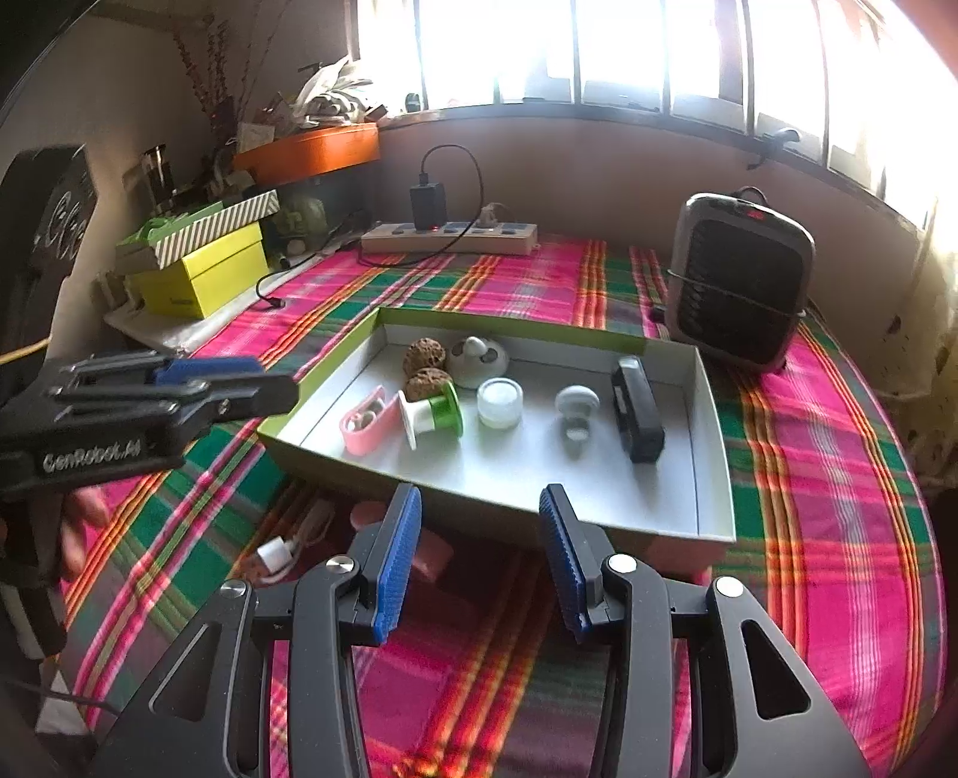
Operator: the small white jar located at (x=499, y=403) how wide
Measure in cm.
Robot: Approx. 2.7 cm.
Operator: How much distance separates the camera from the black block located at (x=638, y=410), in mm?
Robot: Approx. 187 mm.
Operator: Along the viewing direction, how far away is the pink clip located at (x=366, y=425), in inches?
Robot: Approx. 8.5 in.
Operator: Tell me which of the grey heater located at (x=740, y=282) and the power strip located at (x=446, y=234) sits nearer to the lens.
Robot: The grey heater.
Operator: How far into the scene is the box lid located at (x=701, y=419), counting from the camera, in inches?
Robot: Approx. 7.4 in.
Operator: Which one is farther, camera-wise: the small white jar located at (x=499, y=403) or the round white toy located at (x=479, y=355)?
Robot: The round white toy.
